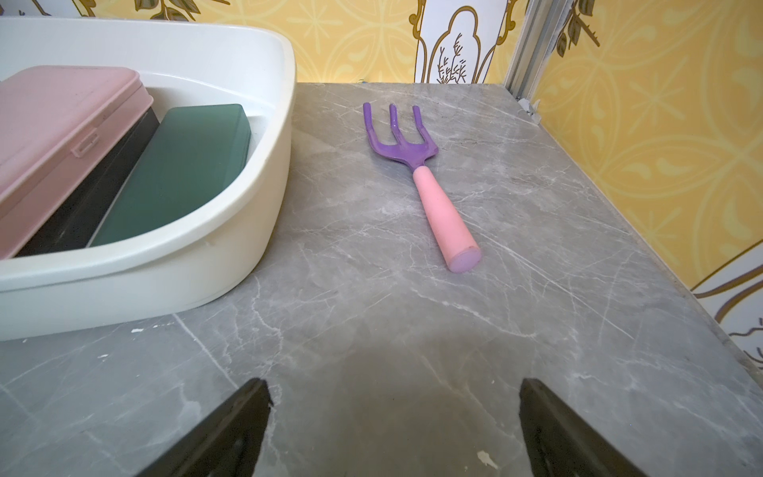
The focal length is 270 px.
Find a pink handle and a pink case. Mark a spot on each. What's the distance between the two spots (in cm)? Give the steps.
Pink handle: at (459, 249), depth ≈ 19.1 cm
Pink case: at (70, 110), depth ≈ 19.7 cm
Difference in the image plane ≈ 30.0 cm
Depth difference = 19.7 − 19.1 = 0.6 cm
Distance = √(difference in the image plane² + depth difference²) = √(30.0² + 0.6²) = 30.0 cm
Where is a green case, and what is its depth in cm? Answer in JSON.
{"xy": [192, 161], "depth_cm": 21.7}
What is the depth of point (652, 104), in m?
0.283
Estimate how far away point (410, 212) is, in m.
0.242
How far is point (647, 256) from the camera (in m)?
0.230
